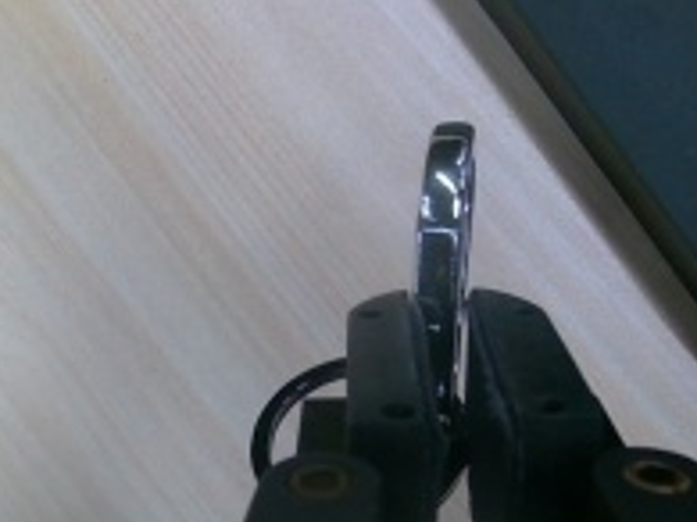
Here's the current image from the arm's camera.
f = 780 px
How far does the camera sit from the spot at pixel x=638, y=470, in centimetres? Approx. 7.1 centimetres
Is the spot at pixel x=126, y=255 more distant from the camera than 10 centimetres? Yes
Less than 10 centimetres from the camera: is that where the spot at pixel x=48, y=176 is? No
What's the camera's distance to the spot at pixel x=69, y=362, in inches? Approx. 7.7 inches
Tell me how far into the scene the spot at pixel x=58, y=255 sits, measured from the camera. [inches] Approx. 7.7 inches
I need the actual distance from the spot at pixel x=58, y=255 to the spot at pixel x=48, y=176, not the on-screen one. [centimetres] Approx. 1.9 centimetres
